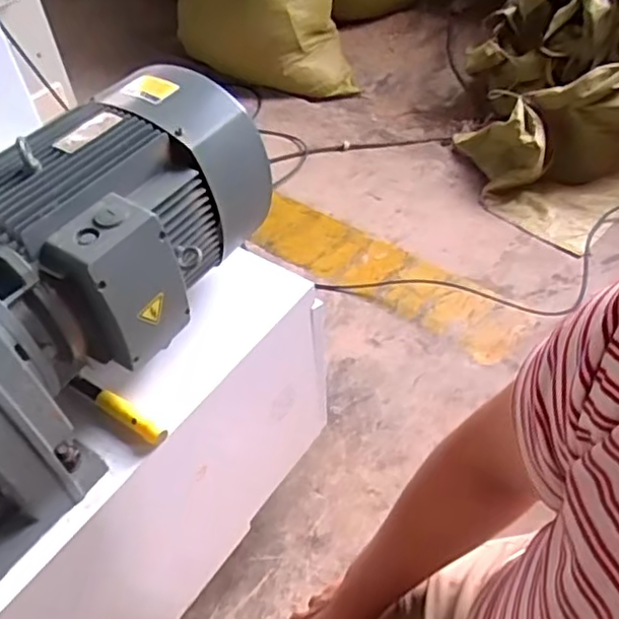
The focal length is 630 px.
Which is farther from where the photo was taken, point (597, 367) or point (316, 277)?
point (316, 277)

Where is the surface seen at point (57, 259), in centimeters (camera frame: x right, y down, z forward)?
(-27.6, -5.5, 69.3)

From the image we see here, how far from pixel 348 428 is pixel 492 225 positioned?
955 mm

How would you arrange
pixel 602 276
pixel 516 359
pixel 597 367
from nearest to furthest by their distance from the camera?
pixel 597 367 < pixel 516 359 < pixel 602 276

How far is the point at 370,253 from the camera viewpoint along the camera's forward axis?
211.8cm

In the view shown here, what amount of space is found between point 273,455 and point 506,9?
2189 mm

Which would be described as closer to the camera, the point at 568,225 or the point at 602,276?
the point at 602,276

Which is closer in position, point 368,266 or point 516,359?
point 516,359

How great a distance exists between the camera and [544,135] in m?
2.051

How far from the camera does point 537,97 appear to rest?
6.845 ft

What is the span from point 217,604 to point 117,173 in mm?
957

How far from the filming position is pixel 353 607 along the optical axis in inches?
23.56

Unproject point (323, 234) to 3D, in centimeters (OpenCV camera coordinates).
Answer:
(4.9, -26.5, 224.9)

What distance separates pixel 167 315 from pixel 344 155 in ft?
6.494

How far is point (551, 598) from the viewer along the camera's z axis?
0.904 ft

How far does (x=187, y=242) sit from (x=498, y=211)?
5.254 ft

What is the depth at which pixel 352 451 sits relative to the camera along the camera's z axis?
154.6 cm

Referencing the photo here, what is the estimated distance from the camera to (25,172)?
74.4 centimetres

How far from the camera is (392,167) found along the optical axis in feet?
8.153

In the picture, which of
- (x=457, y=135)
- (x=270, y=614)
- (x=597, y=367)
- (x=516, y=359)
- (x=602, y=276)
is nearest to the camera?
(x=597, y=367)

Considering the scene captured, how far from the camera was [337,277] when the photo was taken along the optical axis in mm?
2005

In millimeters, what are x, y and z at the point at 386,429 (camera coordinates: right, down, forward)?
(191, 300, 1582)

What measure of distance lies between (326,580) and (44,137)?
1.033 metres
